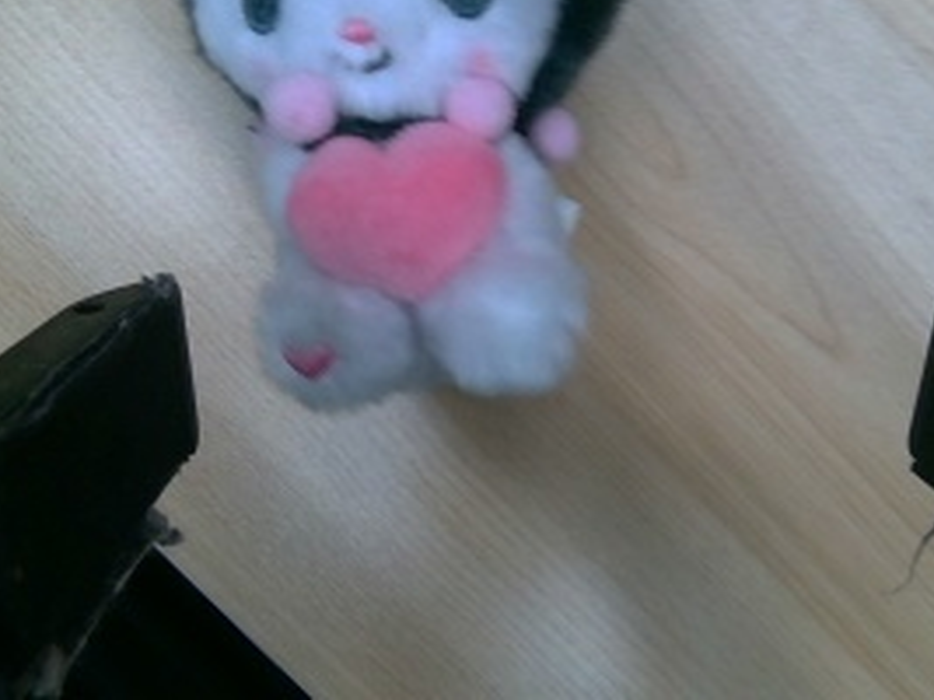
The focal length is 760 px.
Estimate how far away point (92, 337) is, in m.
0.075
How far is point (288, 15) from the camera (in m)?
0.111
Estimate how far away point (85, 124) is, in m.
0.157
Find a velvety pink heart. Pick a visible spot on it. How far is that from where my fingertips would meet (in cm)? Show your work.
Where the fingertips would meet: pixel (548, 323), depth ~ 11.2 cm
Velvety pink heart: pixel (400, 201), depth ~ 11.0 cm
Ahead = object depth - fingertip depth = 11.0 - 11.2 = -0.2 cm
Right of the fingertips ~ -2.1 cm
Down from the fingertips ~ -1.8 cm
Distance = sqrt(ahead**2 + right**2 + down**2) = sqrt((-0.2)**2 + (-2.1)**2 + (-1.8)**2) = 2.8 cm
